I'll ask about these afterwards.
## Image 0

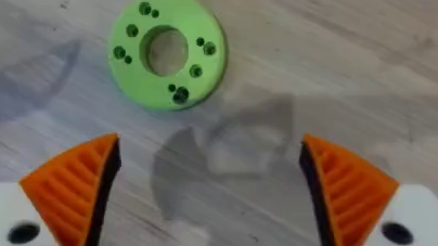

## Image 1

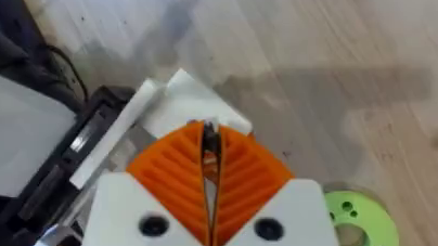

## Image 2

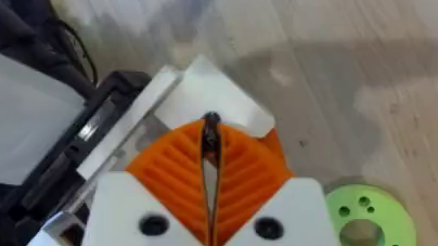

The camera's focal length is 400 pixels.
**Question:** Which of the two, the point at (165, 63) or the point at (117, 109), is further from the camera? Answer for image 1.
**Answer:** point at (165, 63)

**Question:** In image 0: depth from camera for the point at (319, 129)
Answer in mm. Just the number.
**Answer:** 303

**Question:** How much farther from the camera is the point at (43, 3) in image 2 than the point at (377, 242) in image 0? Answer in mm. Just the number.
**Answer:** 272

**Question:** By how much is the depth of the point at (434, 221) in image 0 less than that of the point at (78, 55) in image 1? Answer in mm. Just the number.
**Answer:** 290

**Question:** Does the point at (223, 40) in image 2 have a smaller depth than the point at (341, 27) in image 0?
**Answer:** no

